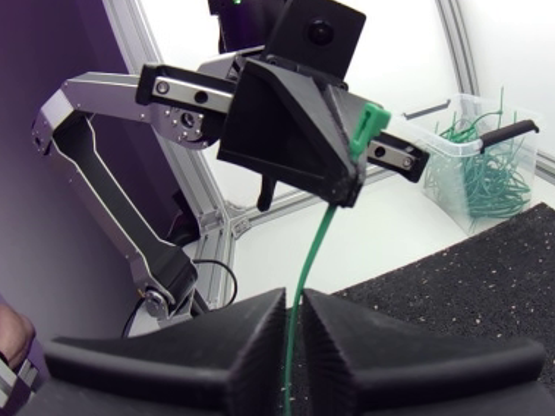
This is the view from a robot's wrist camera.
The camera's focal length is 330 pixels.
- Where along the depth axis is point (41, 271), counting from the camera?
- I'd say 1.181 m.
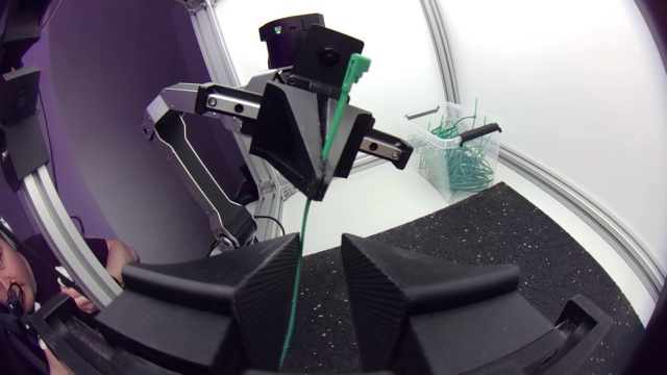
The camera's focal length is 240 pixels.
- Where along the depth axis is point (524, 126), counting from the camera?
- I'd say 0.455 m.
